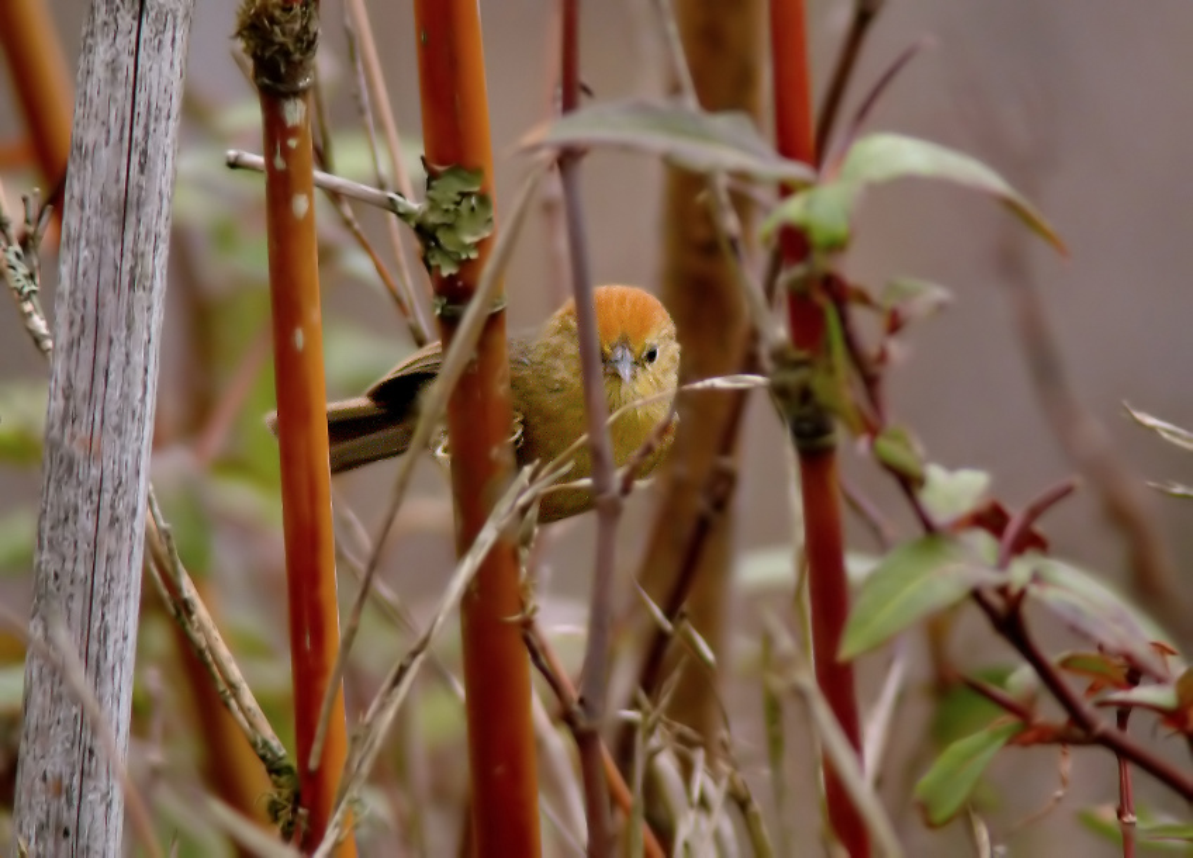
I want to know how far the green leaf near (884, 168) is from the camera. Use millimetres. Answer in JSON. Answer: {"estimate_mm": 338}
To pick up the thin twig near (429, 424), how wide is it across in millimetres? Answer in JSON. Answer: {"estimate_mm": 3}
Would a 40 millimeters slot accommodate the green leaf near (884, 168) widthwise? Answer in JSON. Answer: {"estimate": true}
